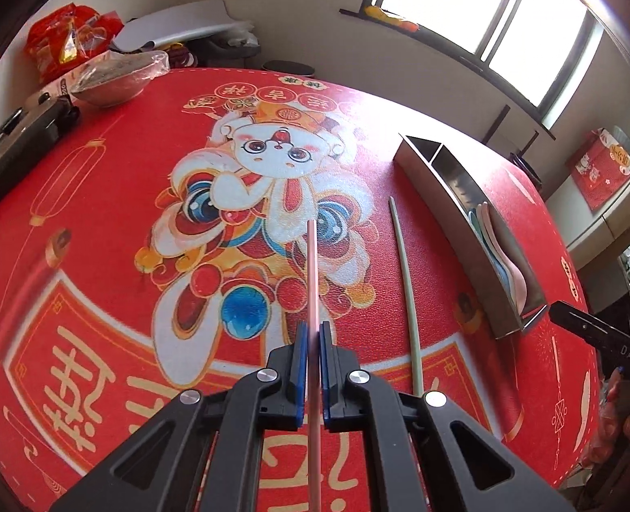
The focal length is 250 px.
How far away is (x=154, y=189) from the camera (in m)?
0.202

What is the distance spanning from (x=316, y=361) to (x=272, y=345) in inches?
2.37

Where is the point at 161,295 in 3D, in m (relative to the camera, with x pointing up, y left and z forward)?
(-0.028, 0.111, 0.155)

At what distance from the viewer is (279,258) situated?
19.5cm

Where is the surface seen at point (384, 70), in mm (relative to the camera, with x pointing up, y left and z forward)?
(901, -340, 933)

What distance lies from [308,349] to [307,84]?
0.496 m

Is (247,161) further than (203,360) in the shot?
Yes

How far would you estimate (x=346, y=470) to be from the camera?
12.0cm

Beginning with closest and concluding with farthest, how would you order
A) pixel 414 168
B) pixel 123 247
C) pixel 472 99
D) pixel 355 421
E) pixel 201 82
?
pixel 355 421 → pixel 123 247 → pixel 414 168 → pixel 201 82 → pixel 472 99

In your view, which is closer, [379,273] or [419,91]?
[379,273]

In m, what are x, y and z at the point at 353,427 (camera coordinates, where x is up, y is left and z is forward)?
(-0.053, -0.012, 0.065)

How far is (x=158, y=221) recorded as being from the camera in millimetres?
186

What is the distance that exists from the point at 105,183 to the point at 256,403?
0.275m

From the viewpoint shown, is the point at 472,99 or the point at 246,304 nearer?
the point at 246,304

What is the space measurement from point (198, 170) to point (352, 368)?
23.4 centimetres

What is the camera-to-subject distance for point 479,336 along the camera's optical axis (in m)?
0.200

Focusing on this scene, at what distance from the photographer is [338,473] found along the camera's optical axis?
0.387ft

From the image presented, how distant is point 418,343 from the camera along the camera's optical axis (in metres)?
0.176

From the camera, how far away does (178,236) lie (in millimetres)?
184

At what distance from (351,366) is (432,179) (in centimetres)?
24.9

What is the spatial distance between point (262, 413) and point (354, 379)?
3.2 centimetres

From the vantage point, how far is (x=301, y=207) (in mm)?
229

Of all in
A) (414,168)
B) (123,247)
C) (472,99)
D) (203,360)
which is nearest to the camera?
(203,360)
